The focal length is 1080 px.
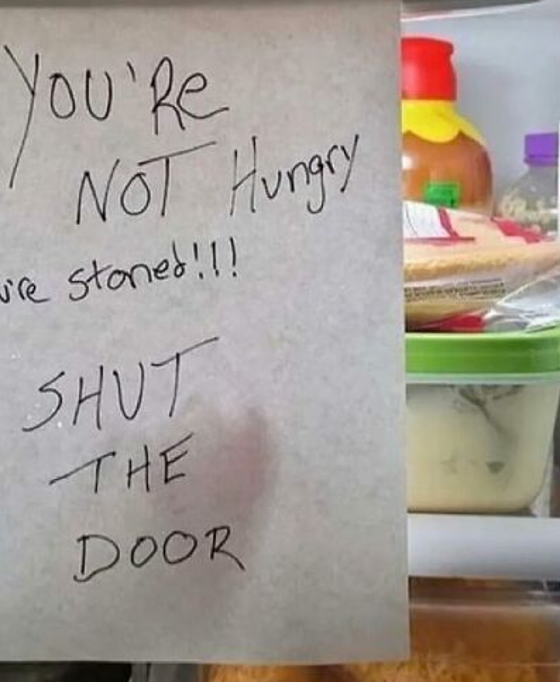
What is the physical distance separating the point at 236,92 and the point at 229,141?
0.08 feet

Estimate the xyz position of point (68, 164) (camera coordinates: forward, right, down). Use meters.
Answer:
(0.51, -0.10, -0.08)

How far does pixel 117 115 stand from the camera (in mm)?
509

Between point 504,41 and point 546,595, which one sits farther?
point 504,41

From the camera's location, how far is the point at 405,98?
86 cm

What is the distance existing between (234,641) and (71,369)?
0.53ft

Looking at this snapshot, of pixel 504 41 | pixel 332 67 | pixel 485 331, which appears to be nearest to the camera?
pixel 332 67

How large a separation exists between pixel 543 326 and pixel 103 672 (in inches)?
15.6

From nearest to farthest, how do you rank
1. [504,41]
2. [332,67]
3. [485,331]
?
1. [332,67]
2. [485,331]
3. [504,41]

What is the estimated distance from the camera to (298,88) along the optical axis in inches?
20.0

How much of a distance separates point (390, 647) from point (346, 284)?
0.19 metres

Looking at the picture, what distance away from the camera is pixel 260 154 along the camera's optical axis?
0.51 m

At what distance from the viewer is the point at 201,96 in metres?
0.51

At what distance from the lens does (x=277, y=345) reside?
1.74 feet

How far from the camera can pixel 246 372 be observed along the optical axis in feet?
1.75

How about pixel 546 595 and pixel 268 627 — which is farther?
pixel 546 595

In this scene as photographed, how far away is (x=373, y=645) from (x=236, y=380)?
155 mm

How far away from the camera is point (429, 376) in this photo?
0.59 meters

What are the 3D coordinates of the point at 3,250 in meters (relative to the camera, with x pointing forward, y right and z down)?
(0.52, -0.13, -0.04)

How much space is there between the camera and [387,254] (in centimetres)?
52

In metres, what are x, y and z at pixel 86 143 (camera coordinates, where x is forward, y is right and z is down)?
(0.51, -0.09, -0.09)

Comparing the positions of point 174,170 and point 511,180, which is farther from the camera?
point 511,180

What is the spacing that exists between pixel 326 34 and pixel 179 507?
0.79ft
